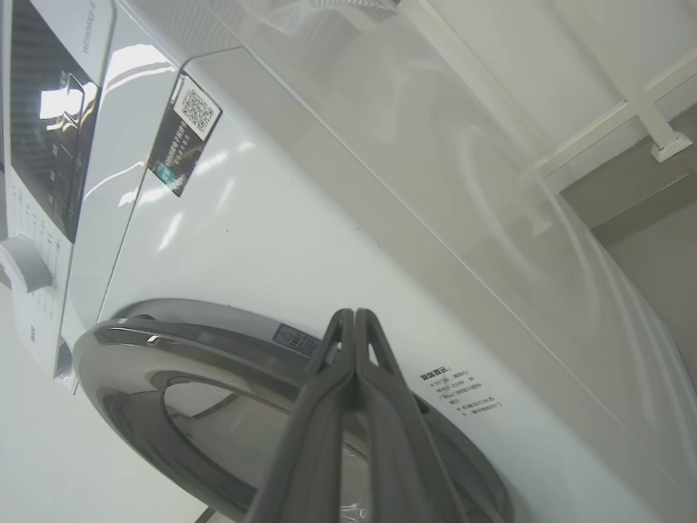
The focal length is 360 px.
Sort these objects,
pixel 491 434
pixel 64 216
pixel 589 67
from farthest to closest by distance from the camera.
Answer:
pixel 589 67 > pixel 64 216 > pixel 491 434

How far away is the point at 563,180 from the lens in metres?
1.043

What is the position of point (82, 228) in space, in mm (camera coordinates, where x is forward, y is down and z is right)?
(257, -24, -193)

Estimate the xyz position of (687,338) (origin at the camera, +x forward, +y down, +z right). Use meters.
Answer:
(0.585, 0.128, 0.573)

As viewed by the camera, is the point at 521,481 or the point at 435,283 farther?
the point at 521,481

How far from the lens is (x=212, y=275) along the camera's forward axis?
0.227m

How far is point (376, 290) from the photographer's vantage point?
0.189 metres

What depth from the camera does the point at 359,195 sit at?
0.182 metres

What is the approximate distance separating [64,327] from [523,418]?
0.444 metres

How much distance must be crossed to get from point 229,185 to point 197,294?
96 mm

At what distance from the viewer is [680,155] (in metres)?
0.817

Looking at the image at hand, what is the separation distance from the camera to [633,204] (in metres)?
0.838

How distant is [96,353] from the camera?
0.258 metres

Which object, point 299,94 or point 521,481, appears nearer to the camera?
point 299,94

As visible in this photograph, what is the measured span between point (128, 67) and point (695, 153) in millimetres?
1072

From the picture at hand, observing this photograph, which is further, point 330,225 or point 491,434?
point 491,434

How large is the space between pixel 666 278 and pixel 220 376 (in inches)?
34.23

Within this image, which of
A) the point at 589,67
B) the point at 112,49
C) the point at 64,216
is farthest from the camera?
the point at 589,67

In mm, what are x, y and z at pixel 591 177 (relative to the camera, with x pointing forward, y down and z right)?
(1032, -237, 687)

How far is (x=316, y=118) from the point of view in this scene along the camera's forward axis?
19.3 centimetres

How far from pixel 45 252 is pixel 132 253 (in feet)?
0.421

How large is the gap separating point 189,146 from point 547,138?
1.014 m

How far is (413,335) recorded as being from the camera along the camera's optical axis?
0.651 ft
